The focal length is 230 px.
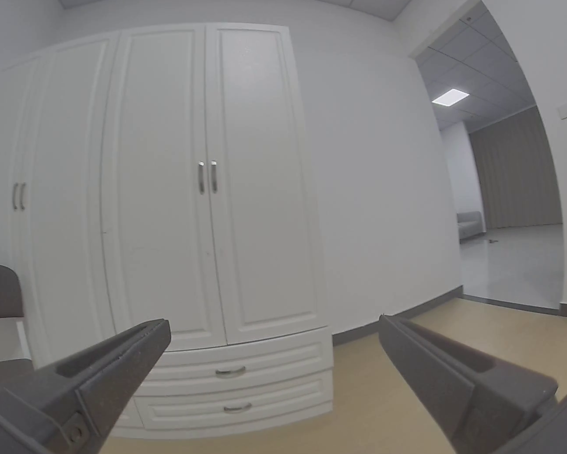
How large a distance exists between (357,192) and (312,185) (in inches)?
30.88

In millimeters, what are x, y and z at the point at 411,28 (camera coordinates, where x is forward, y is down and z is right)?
(1647, -1986, 1356)

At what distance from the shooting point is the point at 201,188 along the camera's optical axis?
2.449 feet

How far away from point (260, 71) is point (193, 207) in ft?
2.027

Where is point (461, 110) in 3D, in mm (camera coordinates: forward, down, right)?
(3928, -2478, 4018)

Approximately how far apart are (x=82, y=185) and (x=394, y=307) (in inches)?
77.93

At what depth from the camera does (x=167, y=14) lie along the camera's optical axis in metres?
1.107

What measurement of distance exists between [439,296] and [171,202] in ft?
6.993

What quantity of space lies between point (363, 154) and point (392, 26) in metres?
1.762

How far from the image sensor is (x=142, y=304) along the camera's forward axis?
2.241 ft

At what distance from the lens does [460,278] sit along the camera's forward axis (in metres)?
1.840

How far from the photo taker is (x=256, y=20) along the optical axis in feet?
4.345

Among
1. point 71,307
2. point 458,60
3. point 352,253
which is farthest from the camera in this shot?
point 458,60

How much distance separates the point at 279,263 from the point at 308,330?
0.935 ft

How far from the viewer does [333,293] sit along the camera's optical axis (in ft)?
4.751

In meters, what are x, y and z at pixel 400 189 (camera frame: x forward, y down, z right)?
(1.629, -0.274, 0.903)

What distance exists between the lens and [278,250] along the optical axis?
814mm

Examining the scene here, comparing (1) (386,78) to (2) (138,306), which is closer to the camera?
(2) (138,306)

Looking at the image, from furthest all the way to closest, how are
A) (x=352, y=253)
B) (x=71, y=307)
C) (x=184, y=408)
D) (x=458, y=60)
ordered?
(x=458, y=60)
(x=352, y=253)
(x=184, y=408)
(x=71, y=307)

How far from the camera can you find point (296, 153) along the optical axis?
83.8 cm

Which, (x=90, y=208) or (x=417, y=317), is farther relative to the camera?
(x=417, y=317)

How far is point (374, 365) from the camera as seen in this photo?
3.838 feet

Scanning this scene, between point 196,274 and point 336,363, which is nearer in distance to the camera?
point 196,274
